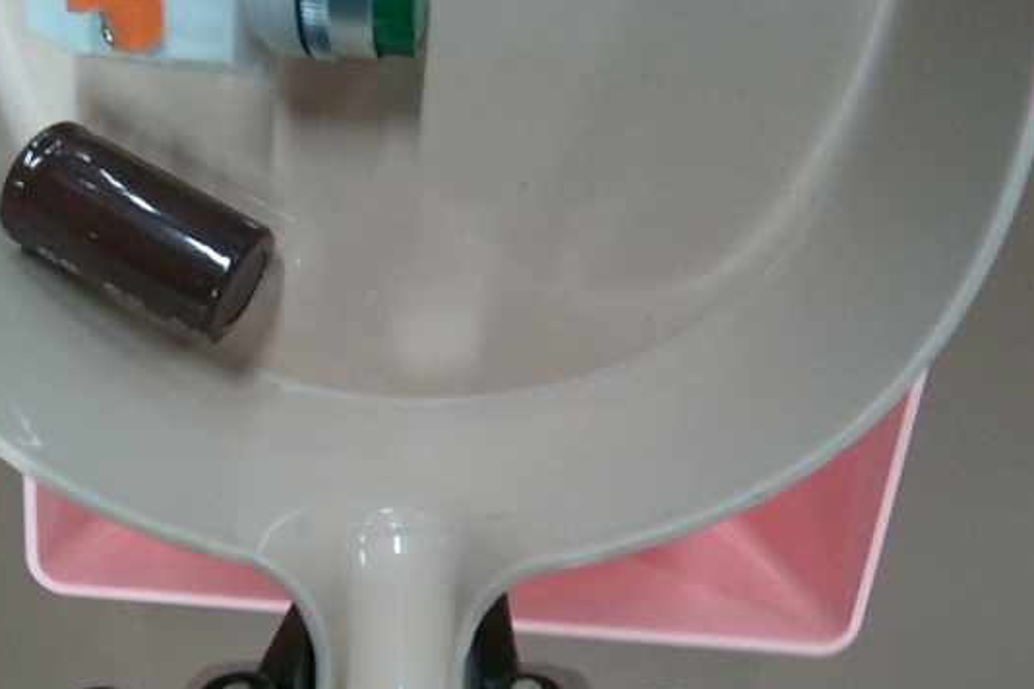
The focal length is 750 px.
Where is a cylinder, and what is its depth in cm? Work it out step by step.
Position in the image: (93, 208)
Edge pixels: (101, 287), (163, 171)
Size in the image = √((163 - 101)² + (287 - 171)²) = 132 px
Actual size ≈ 2.9 cm
Depth = focal length × actual size / size in the image = 750 × 2.9 / 132 = 16.5 cm
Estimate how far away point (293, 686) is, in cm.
12.6
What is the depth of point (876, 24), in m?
0.165
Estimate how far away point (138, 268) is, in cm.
16.4
